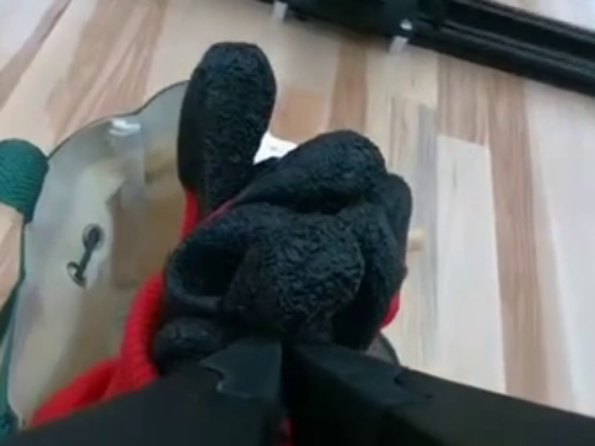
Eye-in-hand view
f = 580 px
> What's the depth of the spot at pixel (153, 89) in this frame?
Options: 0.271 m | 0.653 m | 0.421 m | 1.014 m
0.421 m
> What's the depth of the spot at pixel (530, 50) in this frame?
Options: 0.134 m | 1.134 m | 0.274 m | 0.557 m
0.557 m
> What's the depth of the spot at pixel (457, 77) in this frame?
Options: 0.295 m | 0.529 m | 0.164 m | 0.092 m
0.529 m
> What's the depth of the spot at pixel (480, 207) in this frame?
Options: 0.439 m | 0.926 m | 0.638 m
0.439 m
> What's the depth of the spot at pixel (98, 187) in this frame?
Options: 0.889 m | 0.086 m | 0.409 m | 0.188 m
0.188 m
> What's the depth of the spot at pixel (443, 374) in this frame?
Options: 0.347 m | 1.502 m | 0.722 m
0.347 m
